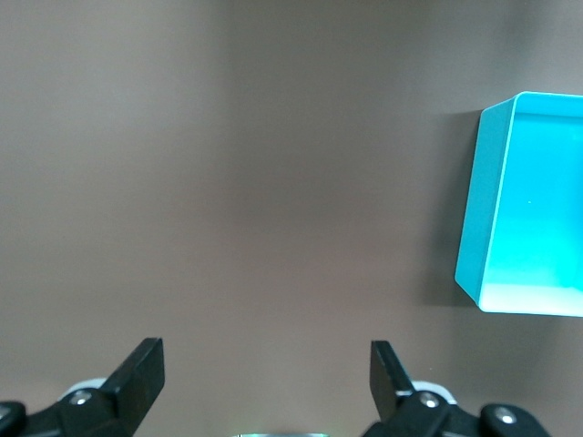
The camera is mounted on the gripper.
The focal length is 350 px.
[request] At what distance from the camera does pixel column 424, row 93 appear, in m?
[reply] Roughly 0.567 metres
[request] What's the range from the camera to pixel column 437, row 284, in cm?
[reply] Roughly 63.2 centimetres
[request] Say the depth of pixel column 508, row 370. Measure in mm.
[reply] Roughly 669 millimetres
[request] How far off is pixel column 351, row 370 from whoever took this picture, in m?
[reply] Roughly 0.661 metres
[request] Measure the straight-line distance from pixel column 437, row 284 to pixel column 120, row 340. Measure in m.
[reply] Roughly 0.585 metres
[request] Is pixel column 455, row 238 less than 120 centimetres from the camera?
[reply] Yes
